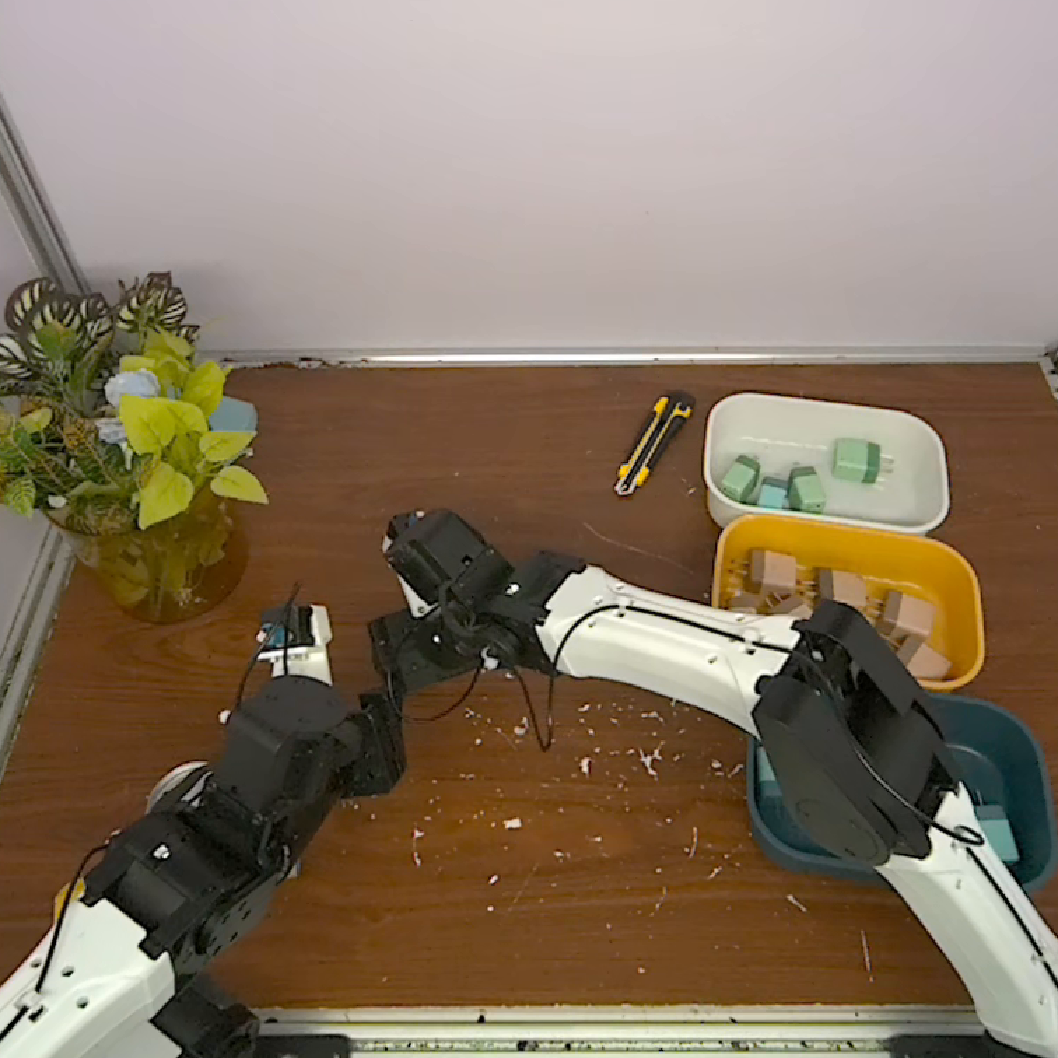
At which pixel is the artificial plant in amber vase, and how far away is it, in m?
(133, 438), 0.819 m
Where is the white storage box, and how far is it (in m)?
(812, 459), 1.111 m
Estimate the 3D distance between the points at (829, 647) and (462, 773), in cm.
44.2
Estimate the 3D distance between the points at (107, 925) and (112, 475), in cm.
45.4
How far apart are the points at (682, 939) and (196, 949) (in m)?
0.418
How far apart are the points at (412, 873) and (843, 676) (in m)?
0.437
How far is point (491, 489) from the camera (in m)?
1.094
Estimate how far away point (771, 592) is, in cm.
100.4
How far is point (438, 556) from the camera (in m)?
0.747
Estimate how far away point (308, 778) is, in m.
0.612
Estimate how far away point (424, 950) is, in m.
0.813
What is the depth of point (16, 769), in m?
0.923
